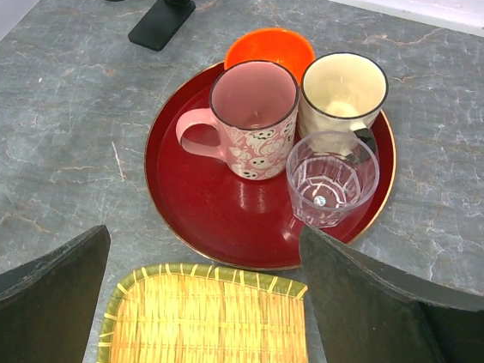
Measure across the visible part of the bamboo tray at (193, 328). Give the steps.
Actual size ≈ 20.5 cm
Edges: (102, 327), (304, 327)
Apparent size = 304 − 102 = 202 px
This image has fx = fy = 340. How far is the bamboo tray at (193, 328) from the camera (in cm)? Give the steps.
Depth = focal length × actual size ÷ apparent size = 340 × 20.5 ÷ 202 = 34.5 cm
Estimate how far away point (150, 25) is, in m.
0.562
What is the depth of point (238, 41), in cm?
43.7
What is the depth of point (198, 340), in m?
0.352
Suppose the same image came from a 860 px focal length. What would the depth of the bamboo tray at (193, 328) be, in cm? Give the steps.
Depth = focal length × actual size ÷ apparent size = 860 × 20.5 ÷ 202 = 87.3 cm
